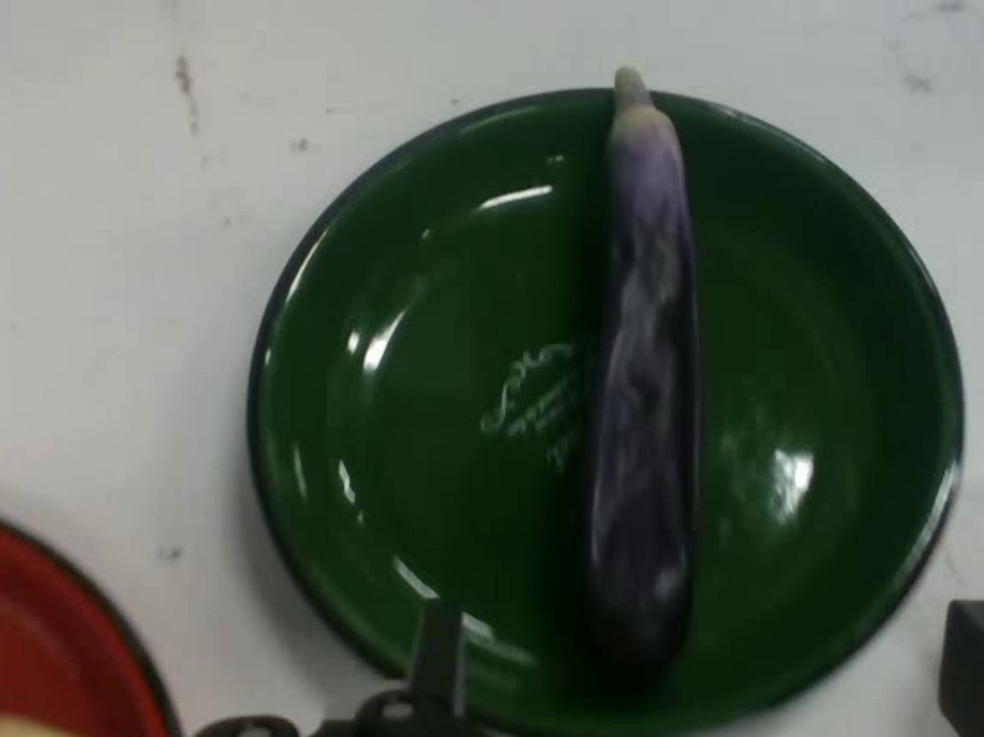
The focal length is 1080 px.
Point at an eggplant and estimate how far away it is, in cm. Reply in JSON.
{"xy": [644, 440], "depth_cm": 32.0}
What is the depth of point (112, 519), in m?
0.365
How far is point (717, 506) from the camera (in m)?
0.354
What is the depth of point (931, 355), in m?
0.348
